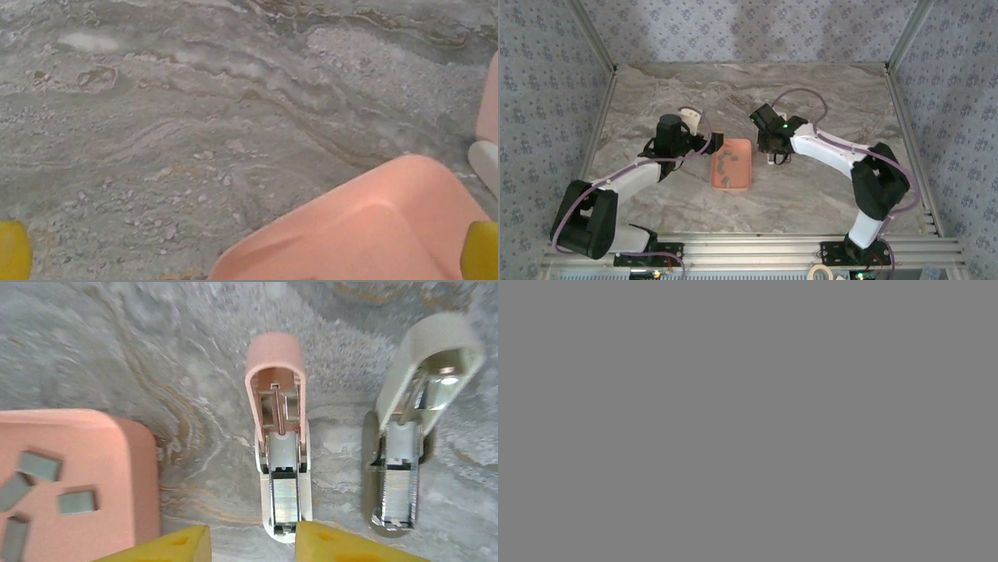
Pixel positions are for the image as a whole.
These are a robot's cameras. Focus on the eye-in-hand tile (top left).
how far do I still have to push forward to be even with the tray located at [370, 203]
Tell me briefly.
About 11.5 centimeters along the axis.
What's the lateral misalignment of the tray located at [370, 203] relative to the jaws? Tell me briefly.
Best guess: 6.6 centimeters to the right.
